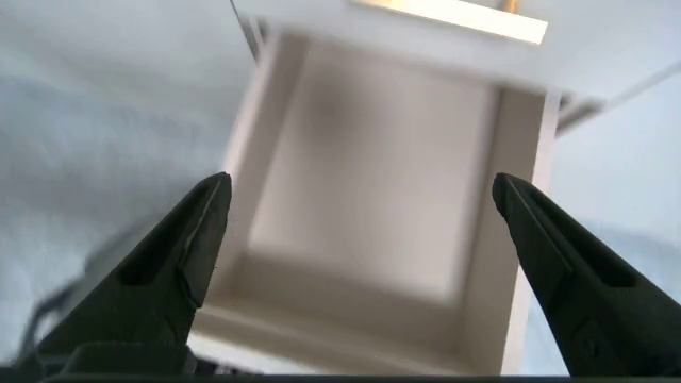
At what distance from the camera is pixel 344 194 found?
53.4cm

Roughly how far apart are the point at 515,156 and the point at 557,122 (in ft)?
0.209

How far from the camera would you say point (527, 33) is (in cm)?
27.9

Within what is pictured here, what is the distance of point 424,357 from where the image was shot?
44.7 cm

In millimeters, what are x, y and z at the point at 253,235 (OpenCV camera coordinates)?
(-126, 65, 510)

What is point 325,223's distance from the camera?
1.697 feet

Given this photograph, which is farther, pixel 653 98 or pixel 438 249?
pixel 438 249

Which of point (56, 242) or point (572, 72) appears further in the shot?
point (56, 242)

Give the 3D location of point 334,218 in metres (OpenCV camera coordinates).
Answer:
(-0.007, 0.041, 0.519)

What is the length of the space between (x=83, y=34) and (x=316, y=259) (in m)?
0.437

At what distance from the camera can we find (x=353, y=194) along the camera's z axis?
535mm

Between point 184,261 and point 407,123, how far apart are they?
19.28 inches

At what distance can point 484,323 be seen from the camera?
0.424 metres

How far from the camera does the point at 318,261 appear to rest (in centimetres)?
50.5

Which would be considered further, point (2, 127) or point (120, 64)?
point (2, 127)

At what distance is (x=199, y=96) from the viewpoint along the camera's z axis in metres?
0.569

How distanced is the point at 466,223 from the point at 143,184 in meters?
0.819

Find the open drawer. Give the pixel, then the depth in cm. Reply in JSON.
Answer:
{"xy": [366, 117], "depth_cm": 54.3}
